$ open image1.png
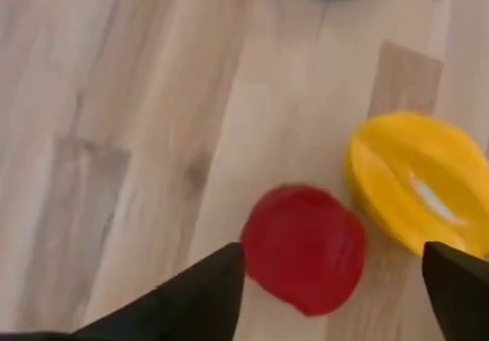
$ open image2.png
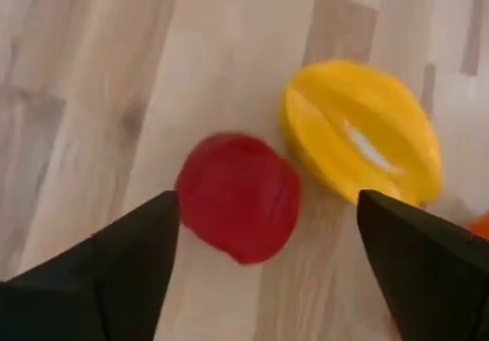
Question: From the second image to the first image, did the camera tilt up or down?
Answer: Up.

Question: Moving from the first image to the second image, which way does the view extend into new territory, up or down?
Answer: Down.

